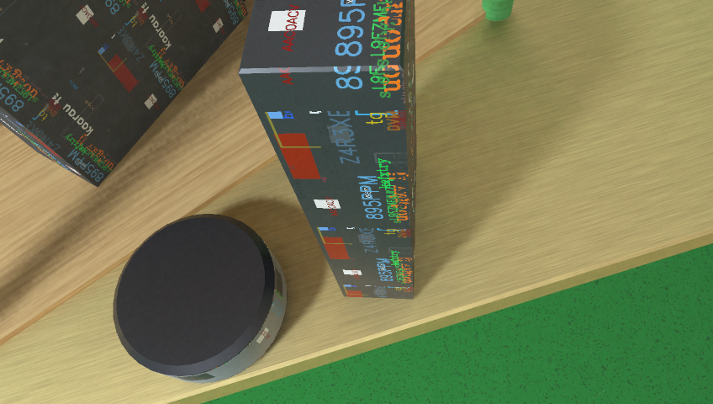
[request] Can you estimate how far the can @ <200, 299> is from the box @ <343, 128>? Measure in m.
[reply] 0.155 m.
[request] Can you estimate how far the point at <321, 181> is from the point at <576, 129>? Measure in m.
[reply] 0.213 m.
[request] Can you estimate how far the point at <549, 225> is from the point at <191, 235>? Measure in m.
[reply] 0.197 m.
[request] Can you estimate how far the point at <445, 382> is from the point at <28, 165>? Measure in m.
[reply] 0.910 m.
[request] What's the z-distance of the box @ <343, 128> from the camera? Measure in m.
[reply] 0.135 m.
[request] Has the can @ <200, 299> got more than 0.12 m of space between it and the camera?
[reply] Yes.
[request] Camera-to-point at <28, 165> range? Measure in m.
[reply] 0.341 m.
